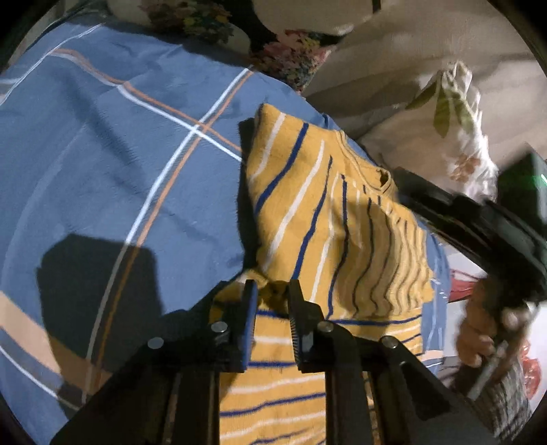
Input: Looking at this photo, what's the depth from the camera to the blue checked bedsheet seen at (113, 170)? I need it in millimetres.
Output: about 100 mm
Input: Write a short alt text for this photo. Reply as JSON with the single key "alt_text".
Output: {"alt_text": "A black gripper over a striped yellow garment lying on a blue sheet with white and orange lines"}
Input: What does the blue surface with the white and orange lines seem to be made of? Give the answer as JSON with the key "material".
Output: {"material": "fabric"}
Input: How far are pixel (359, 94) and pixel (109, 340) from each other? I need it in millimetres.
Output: about 413 mm
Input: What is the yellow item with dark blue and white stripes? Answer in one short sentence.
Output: It is a striped piece of clothing that looks like a folded top.
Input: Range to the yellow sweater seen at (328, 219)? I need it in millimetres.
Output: about 182 mm
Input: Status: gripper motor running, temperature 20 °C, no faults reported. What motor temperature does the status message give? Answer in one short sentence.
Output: The motor temperature is 20 °C.
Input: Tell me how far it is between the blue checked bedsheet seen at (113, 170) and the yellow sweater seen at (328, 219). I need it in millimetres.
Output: about 172 mm
